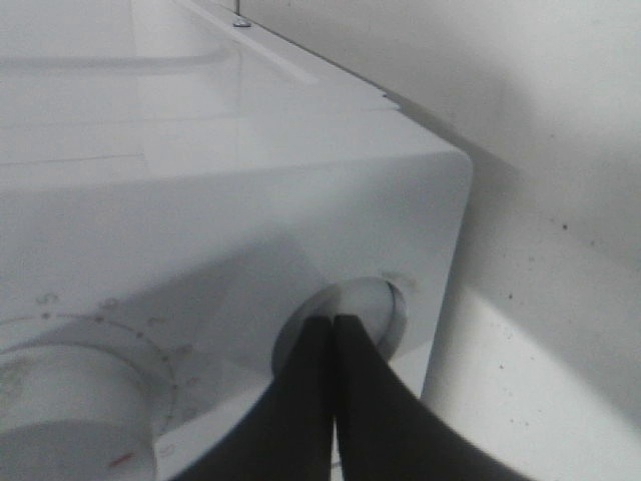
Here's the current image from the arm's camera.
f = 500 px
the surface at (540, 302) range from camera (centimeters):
12.1
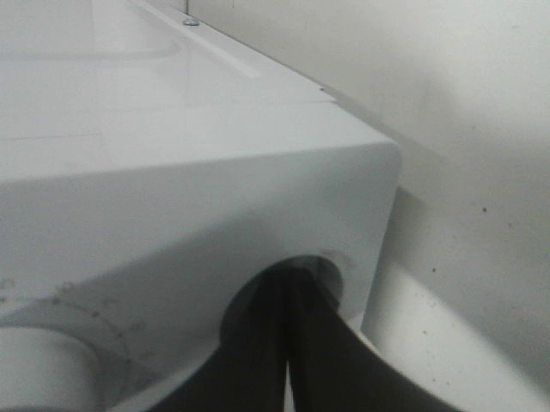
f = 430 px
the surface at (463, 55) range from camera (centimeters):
10.7
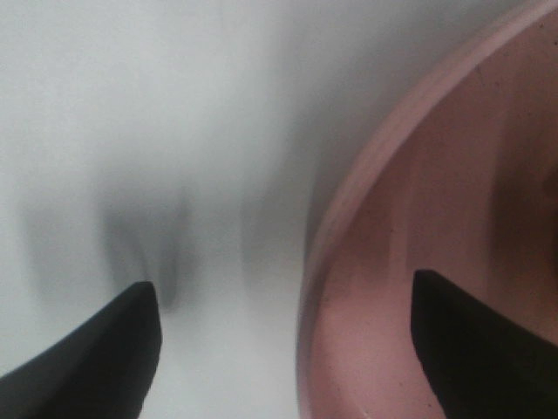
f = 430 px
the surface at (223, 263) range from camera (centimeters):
13.6
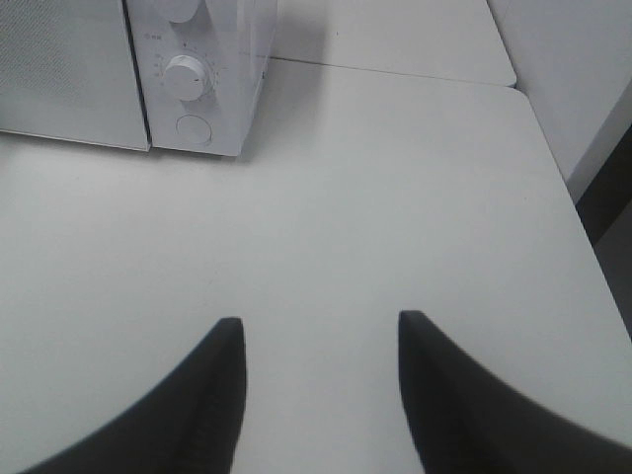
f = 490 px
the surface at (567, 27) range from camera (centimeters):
60.0
